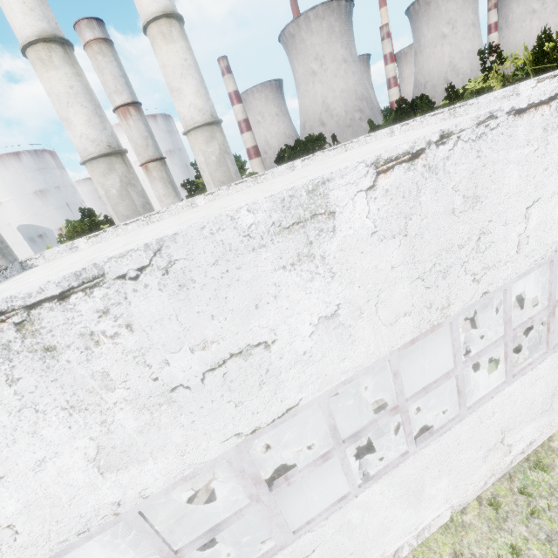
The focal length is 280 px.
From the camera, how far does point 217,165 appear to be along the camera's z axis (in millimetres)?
20156

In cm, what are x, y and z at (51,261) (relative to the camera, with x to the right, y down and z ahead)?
(-1356, -101, 1666)

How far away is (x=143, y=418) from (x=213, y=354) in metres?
1.03

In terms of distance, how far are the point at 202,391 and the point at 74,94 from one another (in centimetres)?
2125

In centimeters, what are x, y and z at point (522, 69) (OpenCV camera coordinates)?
(1634, -1406, 1870)

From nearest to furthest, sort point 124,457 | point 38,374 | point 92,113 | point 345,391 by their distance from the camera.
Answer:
point 38,374 < point 124,457 < point 345,391 < point 92,113

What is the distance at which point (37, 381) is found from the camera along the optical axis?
8.73 ft

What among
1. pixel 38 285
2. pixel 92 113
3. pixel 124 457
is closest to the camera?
pixel 38 285

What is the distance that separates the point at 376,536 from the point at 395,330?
4.41 metres

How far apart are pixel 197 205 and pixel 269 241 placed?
1822cm

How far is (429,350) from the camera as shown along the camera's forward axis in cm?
1079

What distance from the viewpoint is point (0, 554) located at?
116 inches

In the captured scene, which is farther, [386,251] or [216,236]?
[386,251]

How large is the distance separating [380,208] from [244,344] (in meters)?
2.41

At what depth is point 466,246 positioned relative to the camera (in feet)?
14.1

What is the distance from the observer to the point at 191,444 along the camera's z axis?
11.3 feet

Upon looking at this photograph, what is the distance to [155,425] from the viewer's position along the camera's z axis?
3.20m

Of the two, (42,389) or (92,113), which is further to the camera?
(92,113)

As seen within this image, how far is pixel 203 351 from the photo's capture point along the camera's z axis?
318cm

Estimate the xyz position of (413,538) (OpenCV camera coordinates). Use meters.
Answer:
(2.88, 5.54, 5.96)

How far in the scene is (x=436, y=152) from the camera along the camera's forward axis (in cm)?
364

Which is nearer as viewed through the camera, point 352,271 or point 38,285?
point 38,285

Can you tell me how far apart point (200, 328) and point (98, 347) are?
3.24 feet
